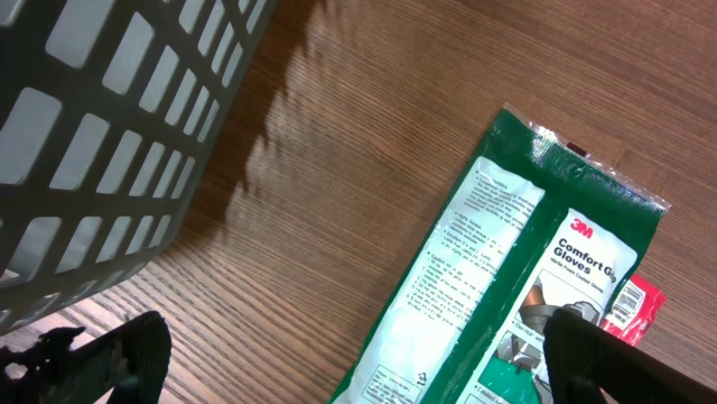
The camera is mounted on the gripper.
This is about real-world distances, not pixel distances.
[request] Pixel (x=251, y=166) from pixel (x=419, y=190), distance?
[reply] The distance is about 12.3 centimeters.
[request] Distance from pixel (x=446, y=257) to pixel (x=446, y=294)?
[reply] Roughly 2.4 centimeters in a straight line.
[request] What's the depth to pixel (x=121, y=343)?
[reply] 7.5 centimeters, roughly.
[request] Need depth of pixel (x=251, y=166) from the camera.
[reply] I'd say 26.4 centimeters.
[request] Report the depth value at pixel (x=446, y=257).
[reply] Approximately 24.6 centimeters.
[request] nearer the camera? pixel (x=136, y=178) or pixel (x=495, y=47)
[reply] The nearer one is pixel (x=136, y=178).
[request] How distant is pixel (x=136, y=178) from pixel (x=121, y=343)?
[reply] roughly 10.8 centimeters
